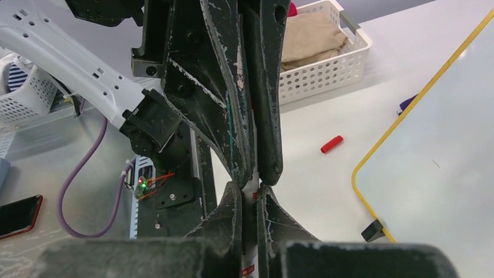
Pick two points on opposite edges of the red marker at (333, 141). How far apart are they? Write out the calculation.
True span ≈ 4.5 cm
Edge pixels: (321, 151), (342, 136)
Span in the image = √((342 - 321)² + (151 - 136)²) = 26 px
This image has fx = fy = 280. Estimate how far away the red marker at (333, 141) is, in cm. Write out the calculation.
Distance = focal length × true span / span in the image = 280 × 4.5 / 26 = 48.5 cm
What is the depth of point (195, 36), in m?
0.144
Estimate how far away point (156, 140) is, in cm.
42.6
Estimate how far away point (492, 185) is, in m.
0.265
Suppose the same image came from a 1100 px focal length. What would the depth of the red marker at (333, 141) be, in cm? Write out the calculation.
Distance = focal length × true span / span in the image = 1100 × 4.5 / 26 = 190.4 cm
